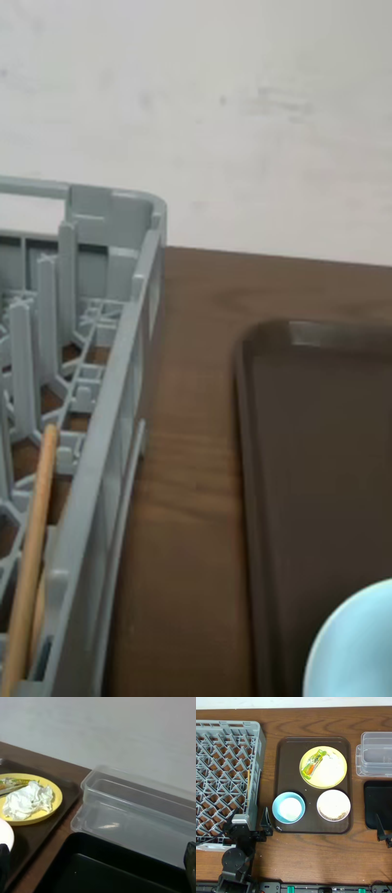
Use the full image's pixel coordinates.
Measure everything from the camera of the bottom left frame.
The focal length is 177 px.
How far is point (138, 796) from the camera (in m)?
0.391
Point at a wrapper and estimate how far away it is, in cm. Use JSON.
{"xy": [0, 786], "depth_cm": 38.5}
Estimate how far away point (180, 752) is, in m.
0.524
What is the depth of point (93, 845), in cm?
29.4
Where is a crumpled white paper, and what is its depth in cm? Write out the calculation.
Pixel: (27, 800)
Edge pixels: (4, 806), (52, 794)
Size in the image = √((52 − 4)² + (806 − 794)²) = 49 px
Actual size ≈ 10.0 cm
Depth = focal length × actual size ÷ size in the image = 177 × 10.0 ÷ 49 = 36.1 cm
